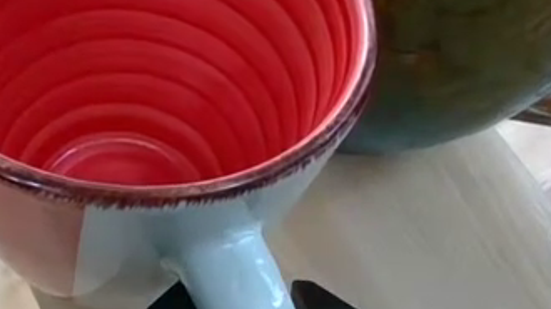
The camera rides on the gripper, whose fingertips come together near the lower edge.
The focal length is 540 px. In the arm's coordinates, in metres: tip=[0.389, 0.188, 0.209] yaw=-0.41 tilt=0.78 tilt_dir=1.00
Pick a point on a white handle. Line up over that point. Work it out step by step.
White handle: at (224, 266)
Spot straight below the gripper: (253, 308)
Gap right in the image ≈ -0.011 m
Gap up in the image ≈ 0.000 m
Image right, in the arm's axes = (cos(yaw), sin(yaw)) = (cos(-0.41), sin(-0.41)) = (0.917, -0.399)
Image up, in the arm's axes = (-sin(yaw), cos(yaw)) = (0.399, 0.917)
Move = gap right × image right + gap up × image up = -0.011 × (0.917, -0.399) + 0.000 × (0.399, 0.917) = (-0.010, 0.004) m
Goal = tip + move = (0.389, 0.188) + (-0.010, 0.004) = (0.379, 0.192) m
Distance to move = √((-0.010)² + 0.004²) = 0.011 m
Lined up before the move (within 0.02 m)? 0.011 < 0.02, so yes
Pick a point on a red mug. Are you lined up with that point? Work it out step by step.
Red mug: at (121, 50)
Spot straight below the gripper: (253, 308)
Gap right in the image ≈ -0.030 m
Gap up in the image ≈ 0.067 m
Image right, in the arm's axes = (cos(yaw), sin(yaw)) = (cos(-0.41), sin(-0.41)) = (0.917, -0.399)
Image up, in the arm's axes = (-sin(yaw), cos(yaw)) = (0.399, 0.917)
Move = gap right × image right + gap up × image up = -0.030 × (0.917, -0.399) + 0.067 × (0.399, 0.917) = (-0.001, 0.073) m
Goal = tip + move = (0.389, 0.188) + (-0.001, 0.073) = (0.388, 0.261) m
Distance to move = √((-0.001)² + 0.073²) = 0.073 m
Lined up (within 0.02 m)? 0.073 ≥ 0.02, so no
